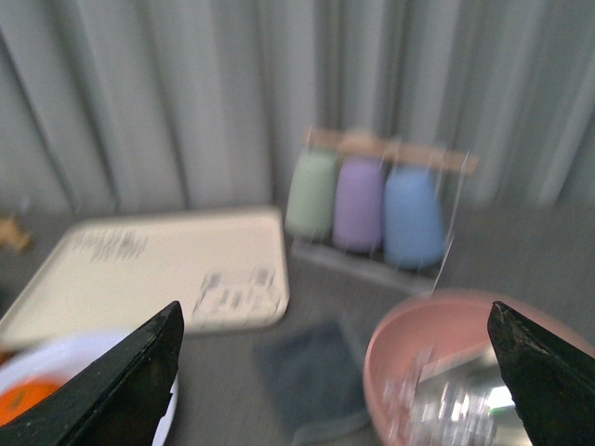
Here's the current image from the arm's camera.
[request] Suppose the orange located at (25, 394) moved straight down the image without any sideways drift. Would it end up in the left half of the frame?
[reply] yes
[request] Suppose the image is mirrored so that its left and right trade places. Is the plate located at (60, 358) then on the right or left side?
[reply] right
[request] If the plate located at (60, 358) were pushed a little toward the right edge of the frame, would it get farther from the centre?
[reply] no
